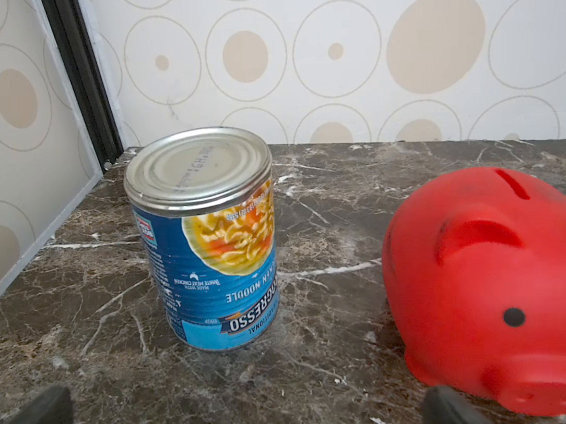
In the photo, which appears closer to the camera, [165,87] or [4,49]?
[4,49]

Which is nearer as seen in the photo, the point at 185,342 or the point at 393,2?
the point at 185,342

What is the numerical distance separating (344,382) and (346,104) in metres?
0.35

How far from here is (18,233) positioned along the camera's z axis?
357 mm

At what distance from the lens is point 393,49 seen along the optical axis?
1.434 ft

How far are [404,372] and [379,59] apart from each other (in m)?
0.35

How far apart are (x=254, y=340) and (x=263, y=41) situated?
34.1 centimetres

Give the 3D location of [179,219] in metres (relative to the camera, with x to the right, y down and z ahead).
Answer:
(-0.052, 0.004, 0.170)

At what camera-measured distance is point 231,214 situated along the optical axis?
0.581ft

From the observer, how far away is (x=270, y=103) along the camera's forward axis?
1.553 feet

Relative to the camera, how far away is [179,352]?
0.23m

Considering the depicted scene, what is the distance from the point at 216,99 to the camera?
0.47m

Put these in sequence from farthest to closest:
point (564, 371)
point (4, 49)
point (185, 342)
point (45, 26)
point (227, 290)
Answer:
point (45, 26)
point (4, 49)
point (185, 342)
point (227, 290)
point (564, 371)

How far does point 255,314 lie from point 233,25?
34.2 centimetres

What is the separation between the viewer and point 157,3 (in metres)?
0.41

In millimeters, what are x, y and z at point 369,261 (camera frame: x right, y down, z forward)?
(68, 37, 293)

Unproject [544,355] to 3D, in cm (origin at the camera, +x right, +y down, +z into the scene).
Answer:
(10.3, 5.4, 15.3)

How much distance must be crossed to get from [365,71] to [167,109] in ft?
0.88

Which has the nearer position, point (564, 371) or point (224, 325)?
point (564, 371)

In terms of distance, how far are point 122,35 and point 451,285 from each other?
461 mm

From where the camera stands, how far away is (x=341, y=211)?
346 mm

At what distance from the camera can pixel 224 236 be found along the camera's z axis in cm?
18.1

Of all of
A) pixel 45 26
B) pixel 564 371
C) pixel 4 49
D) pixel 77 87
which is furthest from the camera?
pixel 77 87
